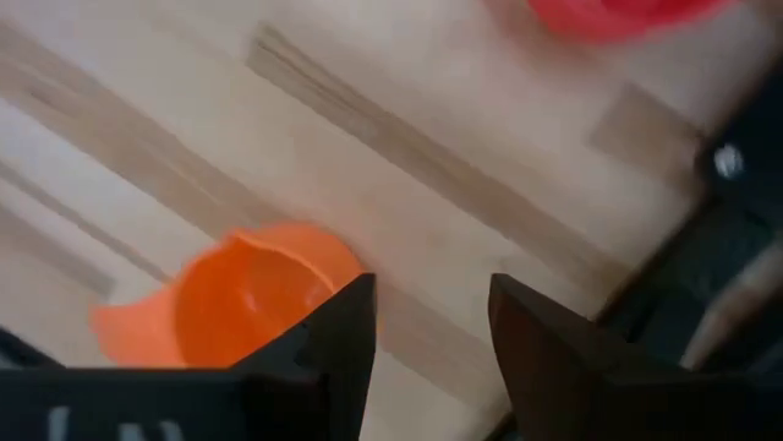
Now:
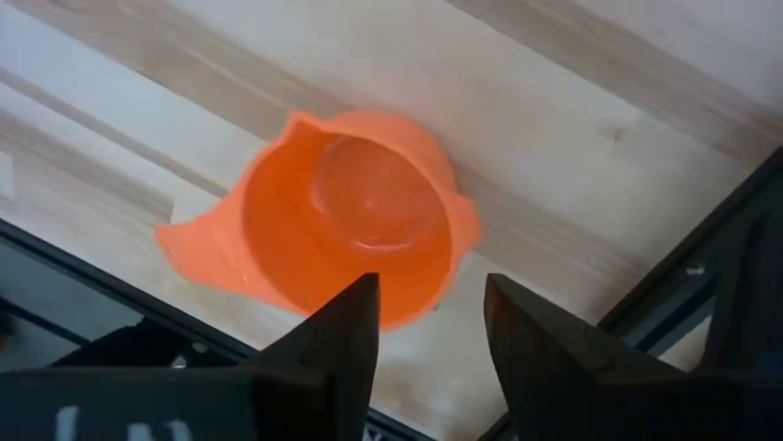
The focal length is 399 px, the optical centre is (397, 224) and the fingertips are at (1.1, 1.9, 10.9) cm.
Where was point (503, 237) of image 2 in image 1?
[409, 339]
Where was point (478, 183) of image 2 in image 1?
[389, 290]
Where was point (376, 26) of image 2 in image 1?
[314, 157]
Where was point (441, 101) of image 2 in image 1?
[359, 219]
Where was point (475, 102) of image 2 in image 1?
[386, 223]
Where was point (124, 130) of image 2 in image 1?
[84, 214]
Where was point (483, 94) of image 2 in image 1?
[393, 219]
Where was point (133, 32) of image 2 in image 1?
[116, 140]
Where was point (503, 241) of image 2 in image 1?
[409, 345]
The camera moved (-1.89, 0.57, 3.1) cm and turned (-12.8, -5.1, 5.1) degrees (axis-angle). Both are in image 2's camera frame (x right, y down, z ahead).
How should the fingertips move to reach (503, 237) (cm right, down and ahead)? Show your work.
In image 1: (409, 339)
Lens distortion: small
Corrected for the turn = (409, 339) rotated by (12.8, 5.1, -5.1) degrees = (450, 244)
Parallax in x = 450 - 503 = -53 px
Pixels from centre = 450 - 397 = 53 px
Depth = (focal length * move right - pixels from centre * move ahead) / parallax = (399 * (-1.89) - 53 * 3.1) / (-53) = (-754.11 - 164.3) / (-53) = -918.41 / (-53) = 17.3 cm
Right of the camera = (x - centre x) * depth / focal length = (503 - 397) * 17.3 / 399 = 4.6 cm
Down from the camera = (y - centre y) * depth / focal length = (237 - 224) * 17.3 / 399 = 0.6 cm
Offset = (right, down, depth) - fingertips = (4.6, 0.6, 17.3) - (1.1, 1.9, 10.9) = (3.5, -1.3, 6.4) cm
Would the fingertips close on that exact spot? no
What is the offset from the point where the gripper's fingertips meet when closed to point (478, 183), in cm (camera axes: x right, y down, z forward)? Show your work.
In image 1: (389, 290)
Lens distortion: small
Corrected for the turn = (389, 290) rotated by (12.8, 5.1, -5.1) degrees = (426, 199)
Parallax in x = 426 - 478 = -52 px
Pixels from centre = 426 - 397 = 29 px
Depth = (focal length * move right - pixels from centre * move ahead) / parallax = (399 * (-1.89) - 29 * 3.1) / (-52) = (-754.11 - 89.9) / (-52) = -844.01 / (-52) = 16.2 cm
Right of the camera = (x - centre x) * depth / focal length = (478 - 397) * 16.2 / 399 = 3.3 cm
Down from the camera = (y - centre y) * depth / focal length = (183 - 224) * 16.2 / 399 = -1.7 cm
Offset = (right, down, depth) - fingertips = (3.3, -1.7, 16.2) - (1.1, 1.9, 10.9) = (2.2, -3.6, 5.3) cm
Would the fingertips close on that exact spot? no
